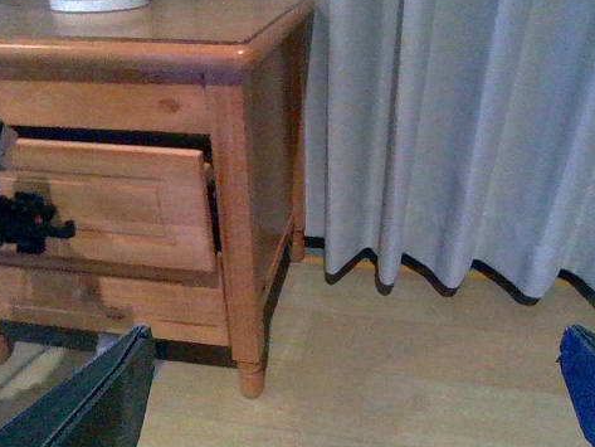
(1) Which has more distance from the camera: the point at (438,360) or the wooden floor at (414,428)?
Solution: the point at (438,360)
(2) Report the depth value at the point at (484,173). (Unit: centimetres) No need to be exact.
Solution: 81 cm
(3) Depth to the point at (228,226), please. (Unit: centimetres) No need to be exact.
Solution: 57 cm
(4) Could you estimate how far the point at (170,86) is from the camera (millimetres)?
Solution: 492 mm
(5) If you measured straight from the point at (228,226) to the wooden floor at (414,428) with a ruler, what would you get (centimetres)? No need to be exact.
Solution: 40 cm
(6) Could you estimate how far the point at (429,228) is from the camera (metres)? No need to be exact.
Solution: 0.95 m
